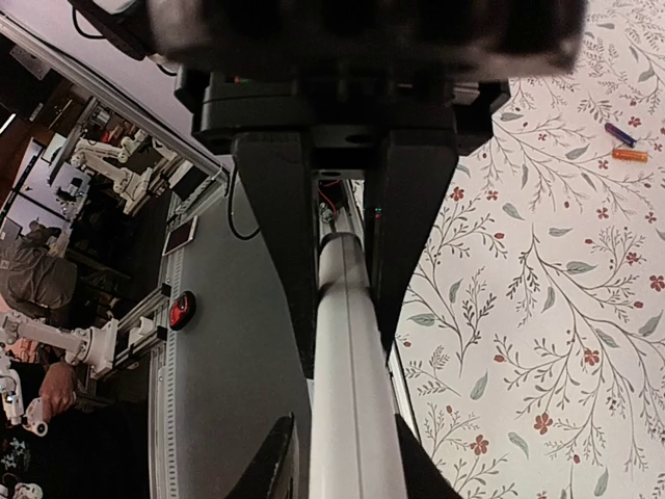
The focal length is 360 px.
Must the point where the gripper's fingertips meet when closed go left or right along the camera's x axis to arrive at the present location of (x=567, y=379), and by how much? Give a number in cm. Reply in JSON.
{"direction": "right", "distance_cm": 20.9}

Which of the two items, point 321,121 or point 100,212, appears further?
point 100,212

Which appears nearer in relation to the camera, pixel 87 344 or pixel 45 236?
pixel 87 344

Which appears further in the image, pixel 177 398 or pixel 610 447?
pixel 177 398

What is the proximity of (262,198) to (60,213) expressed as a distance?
4.078 meters

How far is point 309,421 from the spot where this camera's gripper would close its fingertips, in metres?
0.349

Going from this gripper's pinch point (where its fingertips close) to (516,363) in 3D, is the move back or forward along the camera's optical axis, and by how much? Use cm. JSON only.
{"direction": "forward", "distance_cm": 20.0}

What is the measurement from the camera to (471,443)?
0.933 feet

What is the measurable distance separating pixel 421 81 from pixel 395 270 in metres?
0.054

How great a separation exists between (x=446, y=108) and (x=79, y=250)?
12.582 ft

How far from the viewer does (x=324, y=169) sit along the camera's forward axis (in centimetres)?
13.3

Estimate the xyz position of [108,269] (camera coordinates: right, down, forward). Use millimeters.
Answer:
(-2210, 212, 3000)

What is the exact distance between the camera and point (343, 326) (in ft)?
0.296

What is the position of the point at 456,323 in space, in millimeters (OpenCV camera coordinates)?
(128, 79, 350)

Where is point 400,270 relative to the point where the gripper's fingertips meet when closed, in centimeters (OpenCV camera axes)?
(1.8, -4.6, 0.9)

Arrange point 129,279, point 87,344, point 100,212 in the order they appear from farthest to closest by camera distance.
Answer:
1. point 100,212
2. point 129,279
3. point 87,344

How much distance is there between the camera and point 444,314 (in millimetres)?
363

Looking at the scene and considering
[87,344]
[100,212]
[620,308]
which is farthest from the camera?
[100,212]

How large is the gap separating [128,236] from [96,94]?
137.20 inches

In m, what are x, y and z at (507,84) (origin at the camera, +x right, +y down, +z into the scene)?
(0.051, -0.048, 0.089)

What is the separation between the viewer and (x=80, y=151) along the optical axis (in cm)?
102.3

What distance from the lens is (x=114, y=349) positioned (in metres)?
0.814

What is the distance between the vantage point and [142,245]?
3.200 m

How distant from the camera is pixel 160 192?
1.216 m

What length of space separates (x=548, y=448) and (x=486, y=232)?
0.236 meters

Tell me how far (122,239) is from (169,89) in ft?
11.318

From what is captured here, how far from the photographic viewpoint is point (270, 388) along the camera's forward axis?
463 millimetres
